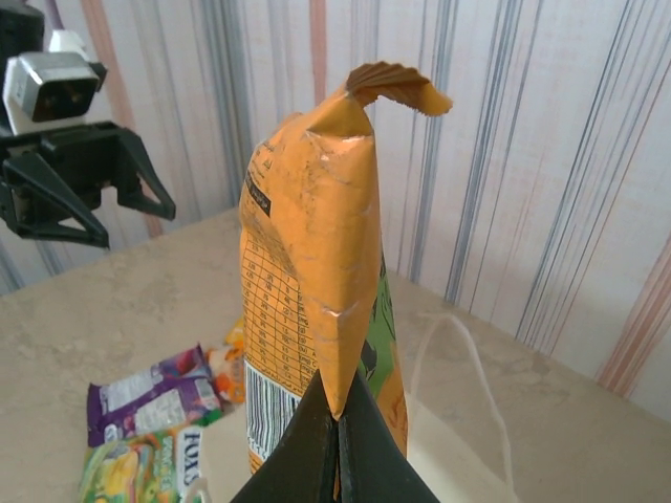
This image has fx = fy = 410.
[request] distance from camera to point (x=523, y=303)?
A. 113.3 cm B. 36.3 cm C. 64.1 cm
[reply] C.
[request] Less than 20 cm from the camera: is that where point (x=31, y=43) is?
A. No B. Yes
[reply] A.
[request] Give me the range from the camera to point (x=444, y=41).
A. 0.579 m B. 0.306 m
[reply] A.
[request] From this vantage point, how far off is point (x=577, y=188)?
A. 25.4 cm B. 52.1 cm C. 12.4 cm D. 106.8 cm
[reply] B.
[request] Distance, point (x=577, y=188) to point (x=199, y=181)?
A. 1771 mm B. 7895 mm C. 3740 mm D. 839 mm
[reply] D.
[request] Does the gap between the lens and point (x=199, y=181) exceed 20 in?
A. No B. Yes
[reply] B.
